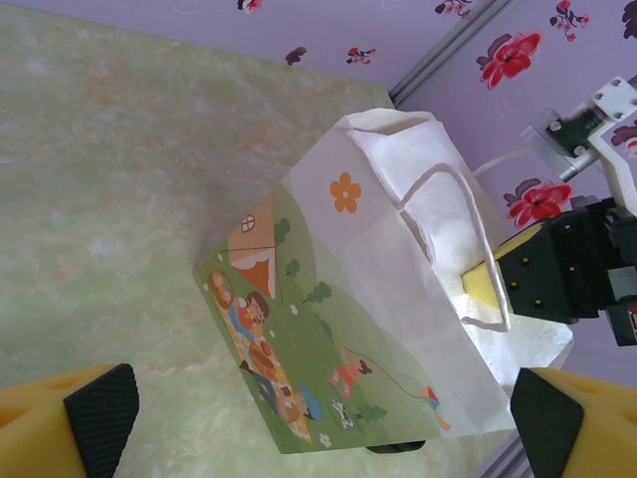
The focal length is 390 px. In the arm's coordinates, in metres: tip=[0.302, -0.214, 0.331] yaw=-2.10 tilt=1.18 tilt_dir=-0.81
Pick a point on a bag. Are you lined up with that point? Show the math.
Bag: pixel (354, 353)
Spot straight below the gripper: (104, 450)
Gap right in the image ~ 0.121 m
Gap up in the image ~ 0.059 m
Image right, in the arm's axes = (cos(yaw), sin(yaw)) = (cos(-2.10), sin(-2.10)) = (-0.505, -0.863)
Image up, in the arm's axes = (-sin(yaw), cos(yaw)) = (0.863, -0.505)
Move = gap right * image right + gap up * image up = 0.121 * (-0.505, -0.863) + 0.059 * (0.863, -0.505) = (-0.010, -0.134) m
Goal = tip + move = (0.302, -0.214) + (-0.010, -0.134) = (0.292, -0.348) m
Length of the move = sqrt((-0.010)**2 + (-0.134)**2) = 0.134 m
Lined up (within 0.02 m)? 0.134 >= 0.02, so no
